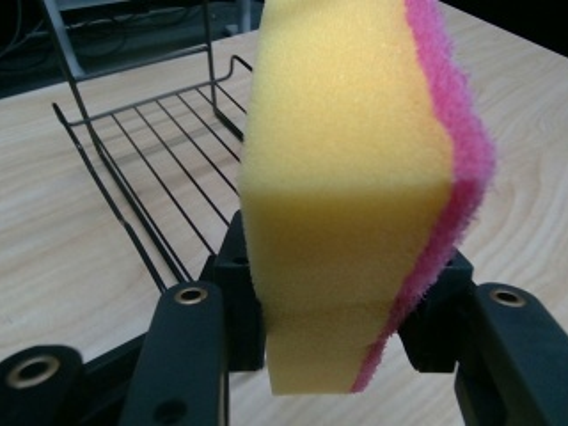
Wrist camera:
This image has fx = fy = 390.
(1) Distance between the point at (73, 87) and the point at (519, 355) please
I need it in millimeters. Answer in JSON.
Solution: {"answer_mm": 288}
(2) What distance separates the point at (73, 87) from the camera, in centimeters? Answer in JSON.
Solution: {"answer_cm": 25.8}
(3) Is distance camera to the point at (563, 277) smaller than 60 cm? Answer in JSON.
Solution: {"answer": true}
